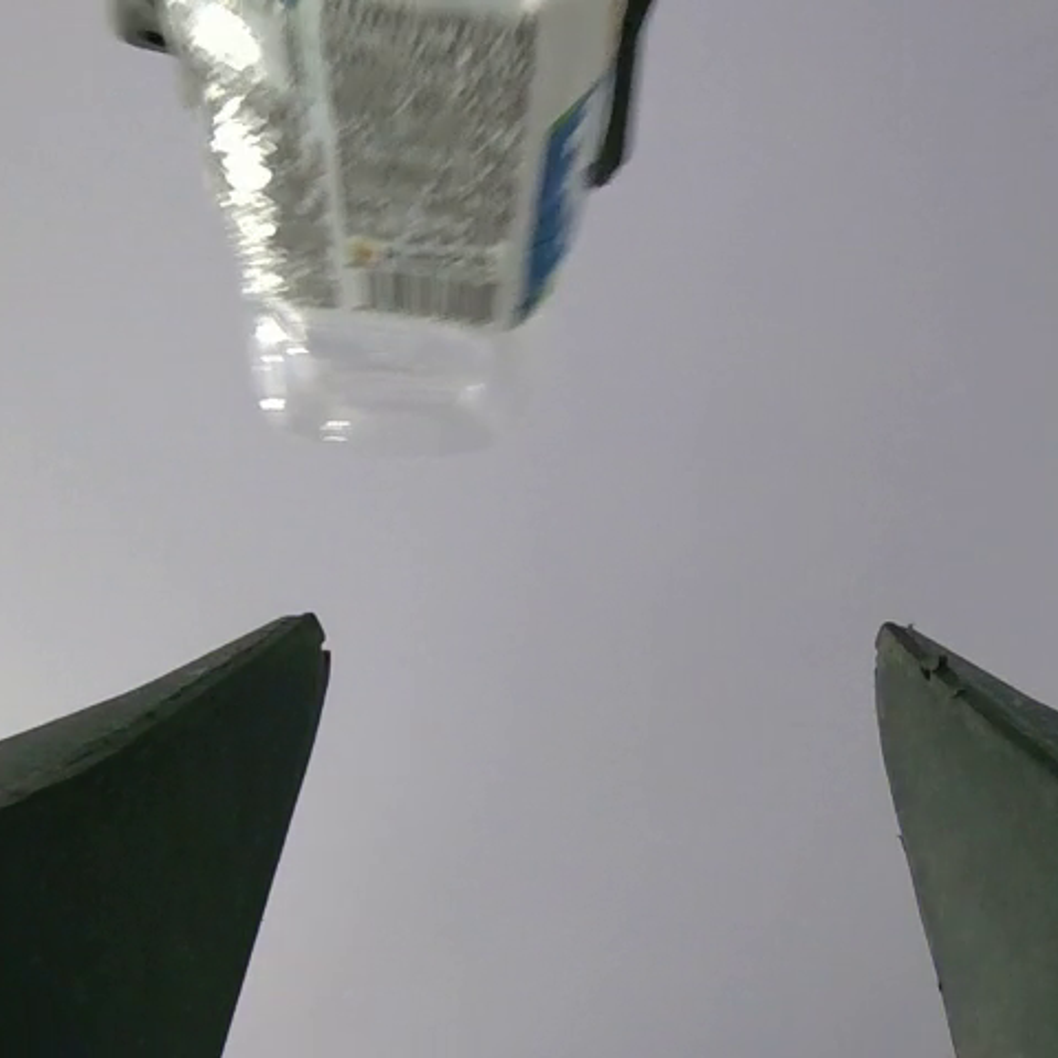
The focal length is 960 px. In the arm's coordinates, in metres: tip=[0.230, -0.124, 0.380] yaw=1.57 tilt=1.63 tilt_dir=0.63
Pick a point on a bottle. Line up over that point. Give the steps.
Bottle: at (402, 115)
Going straight down, the gripper lands: right of the picture
Offset right in the picture ≈ -0.011 m
Offset up in the picture ≈ -0.082 m
Picture right, in the arm's axes = (cos(yaw), sin(yaw)) = (cos(1.57), sin(1.57)) = (0.001, 1.000)
Picture up, in the arm's axes = (-sin(yaw), cos(yaw)) = (-1.000, 0.001)
Move = offset right * picture right + offset up * picture up = -0.011 * (0.001, 1.000) + (-0.082) * (-1.000, 0.001) = (0.082, -0.011) m
Target = tip + move = (0.230, -0.124) + (0.082, -0.011) = (0.312, -0.135) m
Distance to move = sqrt(0.082^2 + (-0.011)^2) = 0.083 m
Lined up already (within 0.02 m)? 0.083 >= 0.02, so no
